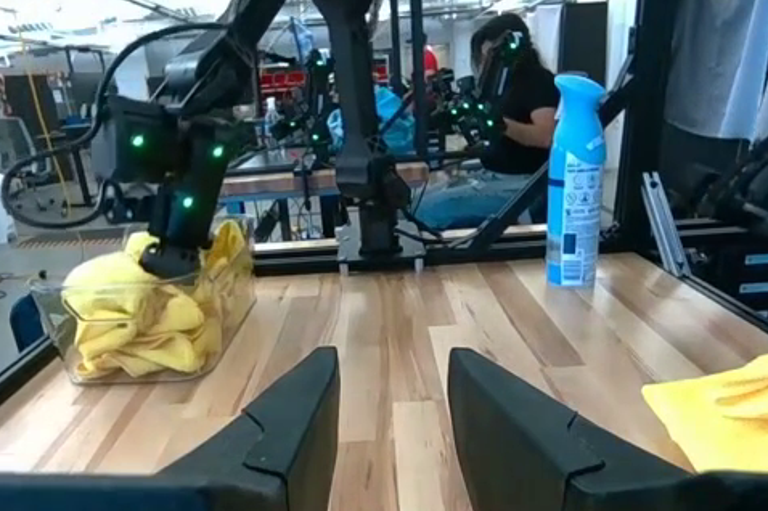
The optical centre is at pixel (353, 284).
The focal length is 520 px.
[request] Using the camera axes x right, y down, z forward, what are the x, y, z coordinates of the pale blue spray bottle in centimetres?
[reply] [24.8, -15.3, 56.6]
